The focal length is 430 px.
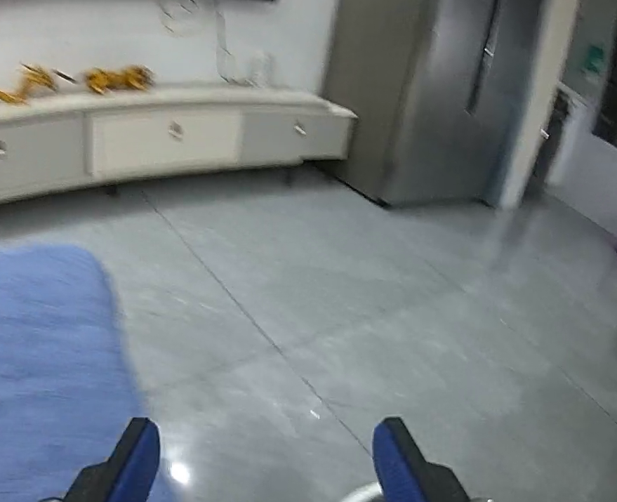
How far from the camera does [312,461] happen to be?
0.757 metres

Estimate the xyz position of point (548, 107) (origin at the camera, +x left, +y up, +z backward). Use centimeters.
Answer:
(-151.8, 95.0, -231.4)

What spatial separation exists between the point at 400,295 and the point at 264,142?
0.851 m

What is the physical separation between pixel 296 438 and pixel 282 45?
1719 millimetres

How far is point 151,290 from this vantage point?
111.0 cm

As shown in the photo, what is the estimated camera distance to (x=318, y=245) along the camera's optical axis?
5.038ft

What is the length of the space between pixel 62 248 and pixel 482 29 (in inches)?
78.08

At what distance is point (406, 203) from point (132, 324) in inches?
60.28

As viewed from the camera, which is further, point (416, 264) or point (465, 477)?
point (416, 264)

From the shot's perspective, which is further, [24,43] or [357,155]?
[357,155]

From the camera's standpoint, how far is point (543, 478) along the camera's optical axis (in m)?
0.809

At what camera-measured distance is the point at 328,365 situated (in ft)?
3.302

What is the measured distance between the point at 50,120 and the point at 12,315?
115.6cm

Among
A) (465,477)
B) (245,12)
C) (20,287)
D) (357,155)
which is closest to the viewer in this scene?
(20,287)

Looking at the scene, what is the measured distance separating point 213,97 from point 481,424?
1.416 meters

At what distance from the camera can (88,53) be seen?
1.351 metres

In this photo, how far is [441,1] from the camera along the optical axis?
4.869ft

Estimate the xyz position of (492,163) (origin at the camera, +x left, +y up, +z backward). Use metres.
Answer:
(-1.075, 0.532, -2.328)

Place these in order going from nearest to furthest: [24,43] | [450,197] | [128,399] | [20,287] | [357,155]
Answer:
[128,399] → [20,287] → [24,43] → [357,155] → [450,197]

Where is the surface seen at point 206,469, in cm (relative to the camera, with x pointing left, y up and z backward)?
(18.2, -39.2, -68.9)

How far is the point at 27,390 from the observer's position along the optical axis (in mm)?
236

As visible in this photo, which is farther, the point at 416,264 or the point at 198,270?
the point at 416,264

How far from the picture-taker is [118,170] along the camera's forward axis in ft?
4.643
